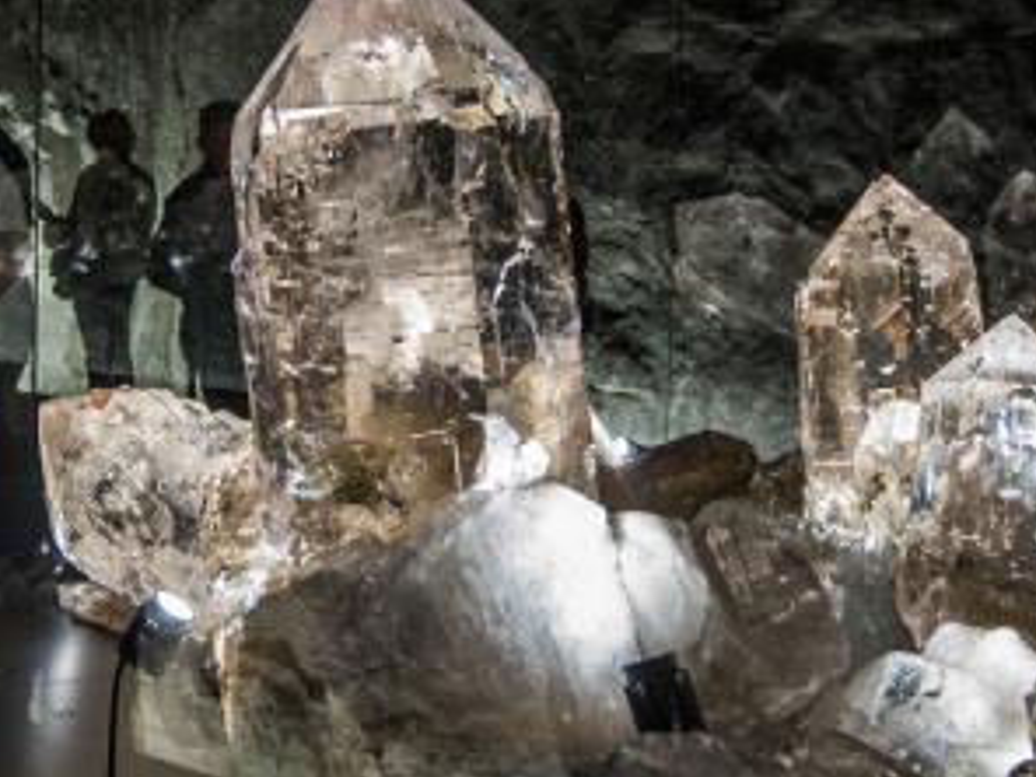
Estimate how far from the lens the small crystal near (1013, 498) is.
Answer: Roughly 2.84 meters.
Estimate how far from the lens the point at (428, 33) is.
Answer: Roughly 2.91 meters.
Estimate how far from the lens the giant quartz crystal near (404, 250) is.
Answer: Roughly 2.88 meters.
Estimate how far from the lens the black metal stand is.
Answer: Roughly 2.71 meters.
